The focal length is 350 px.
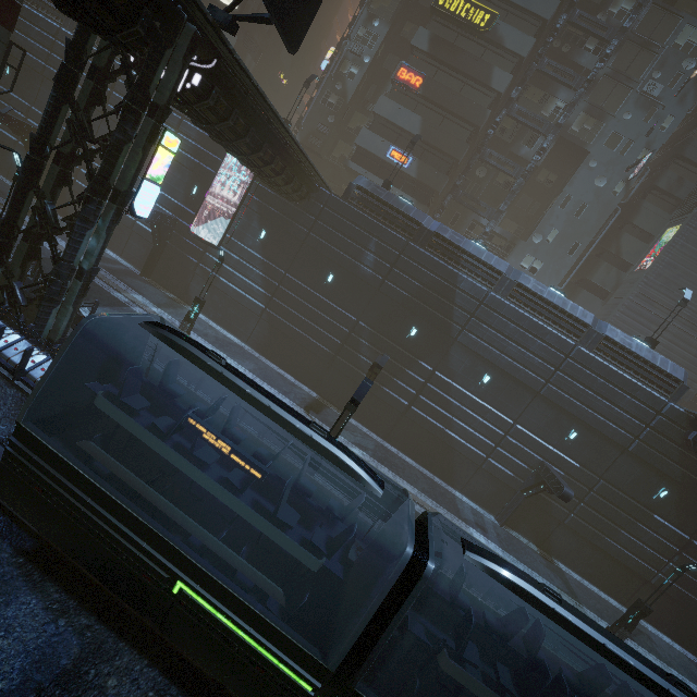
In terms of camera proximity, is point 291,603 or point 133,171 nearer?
point 291,603

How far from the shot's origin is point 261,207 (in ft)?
78.0

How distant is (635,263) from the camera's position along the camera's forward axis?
32.1 m

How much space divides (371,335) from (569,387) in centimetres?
1244

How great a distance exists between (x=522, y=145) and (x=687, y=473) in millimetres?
28333

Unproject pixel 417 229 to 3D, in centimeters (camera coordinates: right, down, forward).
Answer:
(445, -768, 2244)

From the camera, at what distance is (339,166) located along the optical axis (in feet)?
113

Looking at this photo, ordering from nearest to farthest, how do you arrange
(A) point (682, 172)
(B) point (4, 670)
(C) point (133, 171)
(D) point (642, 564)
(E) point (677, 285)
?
(B) point (4, 670) → (C) point (133, 171) → (D) point (642, 564) → (E) point (677, 285) → (A) point (682, 172)

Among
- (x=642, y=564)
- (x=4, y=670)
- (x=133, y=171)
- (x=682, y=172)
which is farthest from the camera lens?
(x=682, y=172)

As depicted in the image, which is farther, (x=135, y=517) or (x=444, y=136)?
(x=444, y=136)

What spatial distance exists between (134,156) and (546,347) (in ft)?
73.3

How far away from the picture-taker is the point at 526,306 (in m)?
21.8

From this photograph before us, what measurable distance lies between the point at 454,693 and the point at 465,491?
16.5 metres

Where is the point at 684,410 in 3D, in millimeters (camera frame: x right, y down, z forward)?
(20080, 3677, 20828)

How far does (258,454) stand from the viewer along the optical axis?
8.27 meters

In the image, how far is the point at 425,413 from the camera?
2309cm

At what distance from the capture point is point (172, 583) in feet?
22.8

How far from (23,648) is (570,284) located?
40.0 m

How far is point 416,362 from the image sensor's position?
22812mm

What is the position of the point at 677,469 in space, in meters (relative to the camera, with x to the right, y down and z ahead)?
(19.39, 7.15, 20.52)

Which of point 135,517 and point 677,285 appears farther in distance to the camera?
point 677,285

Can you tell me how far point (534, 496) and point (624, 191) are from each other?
2743cm

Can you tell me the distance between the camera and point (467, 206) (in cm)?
3117
